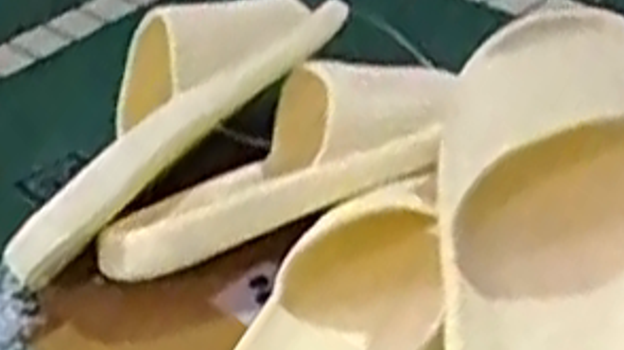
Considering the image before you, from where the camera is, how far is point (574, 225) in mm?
555

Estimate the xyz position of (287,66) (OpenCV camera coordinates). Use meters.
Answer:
(-0.013, -0.058, 0.715)

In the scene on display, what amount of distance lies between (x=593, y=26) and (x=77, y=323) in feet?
1.005

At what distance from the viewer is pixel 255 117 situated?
787 mm

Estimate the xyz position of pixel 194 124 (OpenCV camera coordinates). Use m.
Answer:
(-0.060, -0.026, 0.677)

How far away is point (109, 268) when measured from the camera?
2.239 ft

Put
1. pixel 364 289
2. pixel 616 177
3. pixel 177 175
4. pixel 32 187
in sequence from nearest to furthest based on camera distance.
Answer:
pixel 616 177, pixel 364 289, pixel 177 175, pixel 32 187

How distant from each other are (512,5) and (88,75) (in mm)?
298

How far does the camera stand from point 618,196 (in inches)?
21.76

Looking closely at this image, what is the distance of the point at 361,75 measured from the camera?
676 millimetres

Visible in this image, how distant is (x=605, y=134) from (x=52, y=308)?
0.315 meters

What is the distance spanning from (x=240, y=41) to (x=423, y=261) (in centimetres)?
17.2

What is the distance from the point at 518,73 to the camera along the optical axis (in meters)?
0.650

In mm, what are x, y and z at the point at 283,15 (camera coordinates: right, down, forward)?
(-16, -87, 730)

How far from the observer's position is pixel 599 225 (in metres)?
0.557

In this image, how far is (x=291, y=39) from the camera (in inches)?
28.27

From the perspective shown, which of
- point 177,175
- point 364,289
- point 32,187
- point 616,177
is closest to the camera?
point 616,177

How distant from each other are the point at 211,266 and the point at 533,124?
181 millimetres

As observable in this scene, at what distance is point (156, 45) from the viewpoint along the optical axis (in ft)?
2.368

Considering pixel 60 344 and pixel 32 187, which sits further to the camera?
pixel 32 187

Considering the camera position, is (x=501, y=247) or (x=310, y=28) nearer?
(x=501, y=247)

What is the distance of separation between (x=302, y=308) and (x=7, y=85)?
0.342m

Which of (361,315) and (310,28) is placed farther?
(310,28)
